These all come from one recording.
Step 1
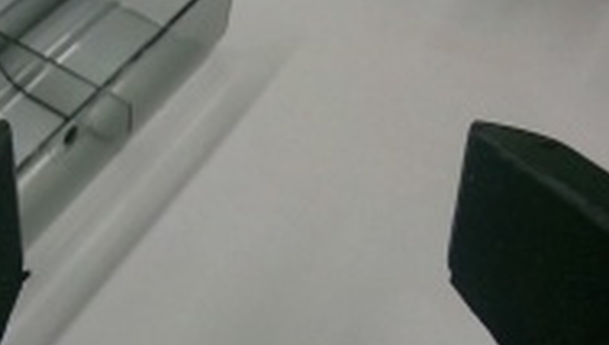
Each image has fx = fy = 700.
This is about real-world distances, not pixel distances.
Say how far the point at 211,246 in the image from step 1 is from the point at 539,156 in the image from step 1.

about 13.9 cm

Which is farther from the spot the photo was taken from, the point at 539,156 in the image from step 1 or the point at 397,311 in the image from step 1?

the point at 397,311 in the image from step 1

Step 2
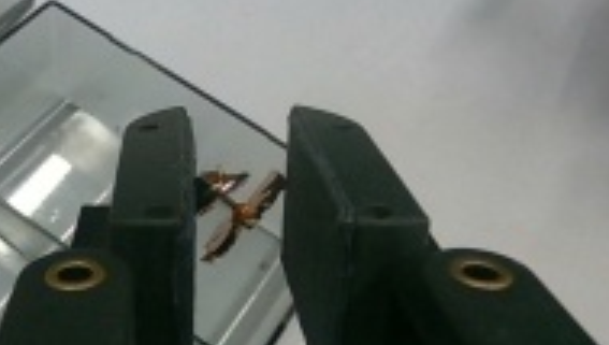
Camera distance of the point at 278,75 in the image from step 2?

about 29.9 cm

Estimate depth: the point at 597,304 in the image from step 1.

about 8.4 cm

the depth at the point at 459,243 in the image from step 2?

about 27.5 cm

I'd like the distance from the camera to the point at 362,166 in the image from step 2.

about 9.7 cm

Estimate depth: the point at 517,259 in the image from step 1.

about 9.8 cm

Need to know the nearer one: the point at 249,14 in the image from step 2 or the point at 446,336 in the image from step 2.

the point at 446,336 in the image from step 2

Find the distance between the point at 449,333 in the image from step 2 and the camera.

about 7.2 cm

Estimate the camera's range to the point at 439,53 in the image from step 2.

about 33.5 cm

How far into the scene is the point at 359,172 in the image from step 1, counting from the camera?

about 25.2 cm

